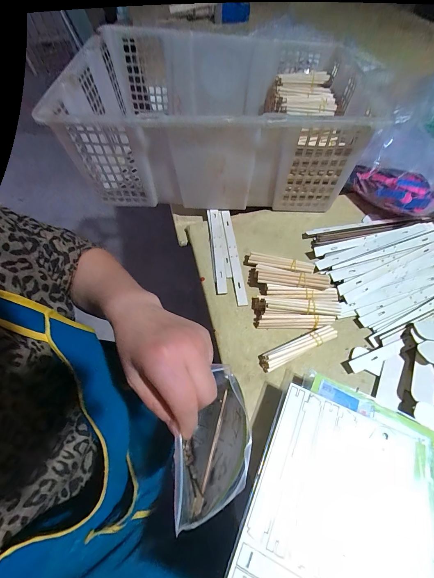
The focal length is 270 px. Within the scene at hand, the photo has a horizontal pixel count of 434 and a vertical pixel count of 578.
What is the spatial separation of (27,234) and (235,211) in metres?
0.331

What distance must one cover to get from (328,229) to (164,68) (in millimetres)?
485

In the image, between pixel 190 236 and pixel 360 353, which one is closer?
pixel 360 353

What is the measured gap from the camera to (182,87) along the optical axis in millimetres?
589

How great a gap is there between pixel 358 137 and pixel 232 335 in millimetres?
333

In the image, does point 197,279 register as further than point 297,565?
Yes

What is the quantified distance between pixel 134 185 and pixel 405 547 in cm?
55.0

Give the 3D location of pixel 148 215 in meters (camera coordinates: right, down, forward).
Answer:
(-0.129, -0.139, 0.513)

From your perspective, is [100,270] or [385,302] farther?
[385,302]

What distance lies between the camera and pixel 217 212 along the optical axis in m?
0.498

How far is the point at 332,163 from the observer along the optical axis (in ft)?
1.385

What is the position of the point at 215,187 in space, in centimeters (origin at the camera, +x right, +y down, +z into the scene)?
(-0.3, -16.4, 43.8)

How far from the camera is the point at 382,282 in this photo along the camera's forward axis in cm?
40.4

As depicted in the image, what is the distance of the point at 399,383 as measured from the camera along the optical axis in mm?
337

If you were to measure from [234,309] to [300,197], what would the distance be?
24.0 cm

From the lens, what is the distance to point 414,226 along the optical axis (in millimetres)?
451

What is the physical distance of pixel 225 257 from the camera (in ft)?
1.466

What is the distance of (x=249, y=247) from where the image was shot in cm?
47.1

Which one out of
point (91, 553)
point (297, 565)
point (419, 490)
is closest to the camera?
point (297, 565)

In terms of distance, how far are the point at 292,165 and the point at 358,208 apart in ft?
0.552

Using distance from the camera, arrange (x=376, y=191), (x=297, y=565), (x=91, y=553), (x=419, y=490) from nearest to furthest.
(x=297, y=565) → (x=419, y=490) → (x=91, y=553) → (x=376, y=191)

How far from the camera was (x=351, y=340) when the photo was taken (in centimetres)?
37.0

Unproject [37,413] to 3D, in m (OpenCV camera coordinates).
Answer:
(-0.160, 0.111, 0.244)
